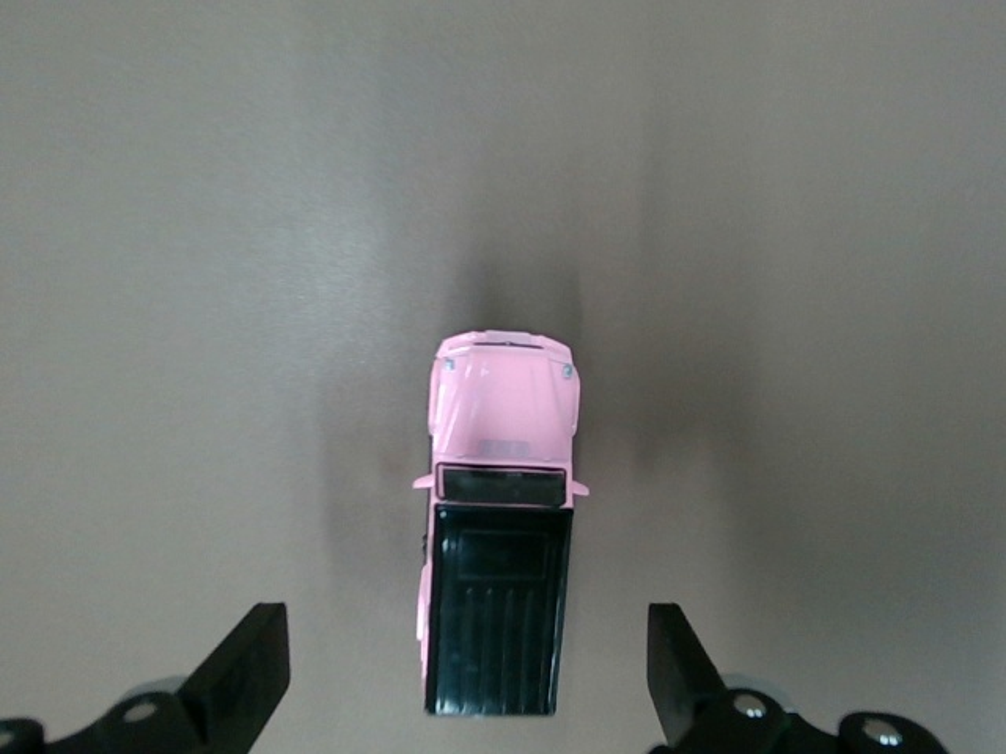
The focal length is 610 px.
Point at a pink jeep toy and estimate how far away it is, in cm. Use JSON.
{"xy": [505, 388], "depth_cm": 19.2}
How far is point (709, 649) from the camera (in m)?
0.25
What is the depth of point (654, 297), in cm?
22.8
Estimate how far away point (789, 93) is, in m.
0.22
